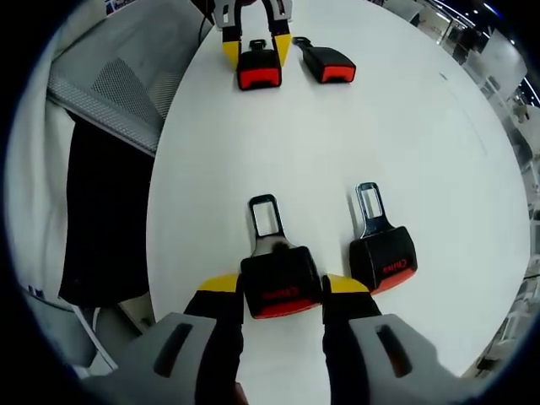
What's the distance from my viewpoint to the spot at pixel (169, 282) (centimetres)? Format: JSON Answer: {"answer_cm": 12.6}
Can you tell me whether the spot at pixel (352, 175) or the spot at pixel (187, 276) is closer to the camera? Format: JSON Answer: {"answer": "spot at pixel (187, 276)"}
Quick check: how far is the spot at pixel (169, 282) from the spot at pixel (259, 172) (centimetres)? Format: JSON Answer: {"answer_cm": 12.9}
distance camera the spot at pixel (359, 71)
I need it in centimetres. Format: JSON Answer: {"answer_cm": 21.2}
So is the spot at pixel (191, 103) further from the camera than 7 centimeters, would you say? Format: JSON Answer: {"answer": true}
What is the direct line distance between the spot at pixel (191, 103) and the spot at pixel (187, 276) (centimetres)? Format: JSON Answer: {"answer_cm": 19.9}
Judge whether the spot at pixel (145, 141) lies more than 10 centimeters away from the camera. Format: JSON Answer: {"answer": true}
